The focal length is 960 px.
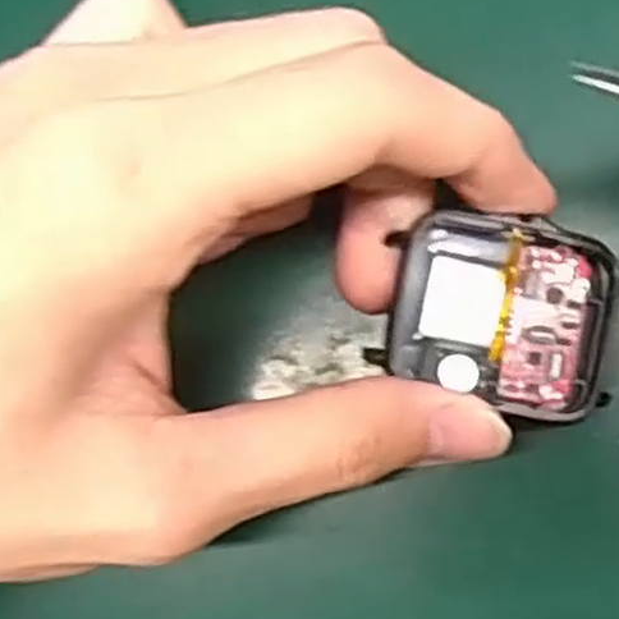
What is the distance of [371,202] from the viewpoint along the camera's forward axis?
0.192 meters

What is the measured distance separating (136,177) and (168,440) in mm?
45

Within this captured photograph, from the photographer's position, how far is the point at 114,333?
15.3 cm

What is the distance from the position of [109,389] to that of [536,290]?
0.282 ft

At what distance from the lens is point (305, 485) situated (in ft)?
0.553

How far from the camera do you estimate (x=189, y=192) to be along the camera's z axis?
14.7 cm

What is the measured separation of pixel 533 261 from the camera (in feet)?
0.632

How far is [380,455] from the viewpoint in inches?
6.83

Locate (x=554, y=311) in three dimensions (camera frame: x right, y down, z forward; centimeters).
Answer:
(4.8, 0.1, 19.2)

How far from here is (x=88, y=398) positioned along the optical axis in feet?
0.519

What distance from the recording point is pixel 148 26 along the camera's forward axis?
0.643 ft

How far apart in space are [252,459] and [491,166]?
6.7 cm

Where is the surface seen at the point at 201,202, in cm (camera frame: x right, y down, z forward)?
(-1.6, -1.5, 14.8)

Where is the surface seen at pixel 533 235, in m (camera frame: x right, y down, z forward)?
(0.043, -0.014, 0.191)

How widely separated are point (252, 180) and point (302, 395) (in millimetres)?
41

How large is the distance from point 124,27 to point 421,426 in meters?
0.095

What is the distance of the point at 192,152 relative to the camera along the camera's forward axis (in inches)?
5.81
